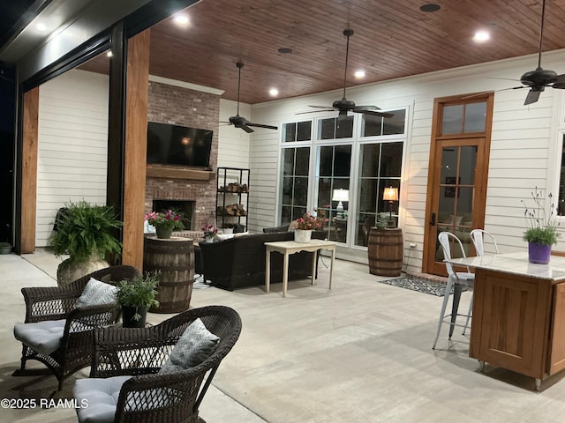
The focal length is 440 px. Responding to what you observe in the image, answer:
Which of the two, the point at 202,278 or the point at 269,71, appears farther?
the point at 269,71

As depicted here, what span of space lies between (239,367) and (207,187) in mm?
6869

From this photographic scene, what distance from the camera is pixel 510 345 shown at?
3430 millimetres

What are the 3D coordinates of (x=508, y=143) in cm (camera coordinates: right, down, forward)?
(329, -99, 645)

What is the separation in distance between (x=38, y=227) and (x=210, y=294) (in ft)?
14.9

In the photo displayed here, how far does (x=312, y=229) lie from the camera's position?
6.24m

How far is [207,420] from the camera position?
268 centimetres

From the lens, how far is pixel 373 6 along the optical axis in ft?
16.0

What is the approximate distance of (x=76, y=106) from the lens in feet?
28.2

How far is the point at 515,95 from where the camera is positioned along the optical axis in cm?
640

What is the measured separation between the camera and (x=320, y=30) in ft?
18.7

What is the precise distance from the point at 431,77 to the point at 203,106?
15.8ft

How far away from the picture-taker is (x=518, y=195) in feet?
20.8

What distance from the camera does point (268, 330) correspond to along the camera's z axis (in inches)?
176

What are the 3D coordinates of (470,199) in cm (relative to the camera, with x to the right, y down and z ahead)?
(294, -19, 698)

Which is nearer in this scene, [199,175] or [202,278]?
[202,278]

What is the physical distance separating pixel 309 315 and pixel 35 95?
20.6 ft

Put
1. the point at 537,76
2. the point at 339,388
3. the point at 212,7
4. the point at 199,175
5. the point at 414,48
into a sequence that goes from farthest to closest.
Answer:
the point at 199,175, the point at 414,48, the point at 212,7, the point at 537,76, the point at 339,388

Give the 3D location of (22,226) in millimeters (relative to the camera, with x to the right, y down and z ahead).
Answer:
(-4597, 258, 7863)

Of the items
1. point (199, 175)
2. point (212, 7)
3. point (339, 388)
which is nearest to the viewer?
point (339, 388)

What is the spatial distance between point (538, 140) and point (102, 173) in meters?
7.73

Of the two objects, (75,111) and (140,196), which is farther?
(75,111)

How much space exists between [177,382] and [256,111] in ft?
32.6
